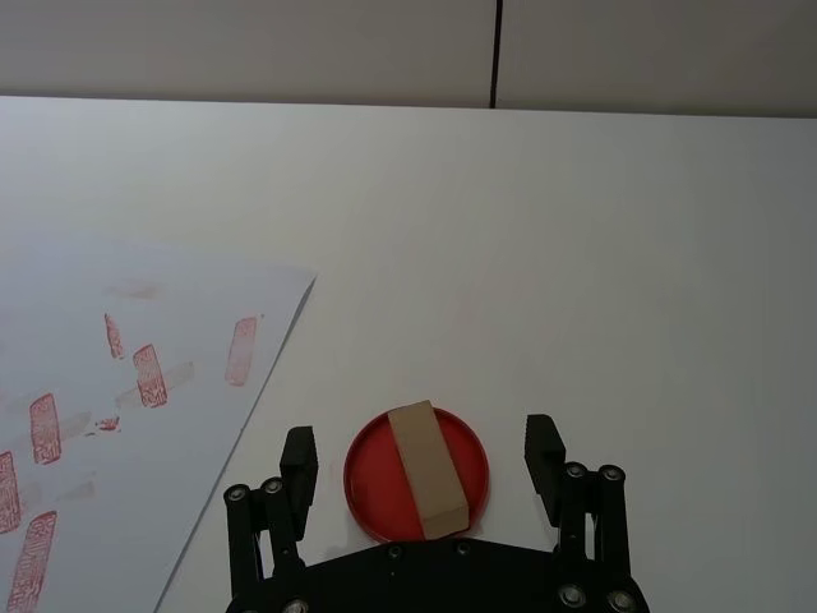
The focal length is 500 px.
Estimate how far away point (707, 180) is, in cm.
33.1
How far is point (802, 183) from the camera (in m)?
0.325
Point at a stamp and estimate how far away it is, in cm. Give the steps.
Location: (428, 466)
Edge pixels: (407, 476), (452, 462)
Size in the image = sqrt((452 - 407)^2 + (476 - 462)^2) = 47 px
True size ≈ 1.7 cm
Distance = focal length * true size / size in the image = 500 * 1.7 / 47 = 18.1 cm
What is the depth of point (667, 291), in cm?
28.4
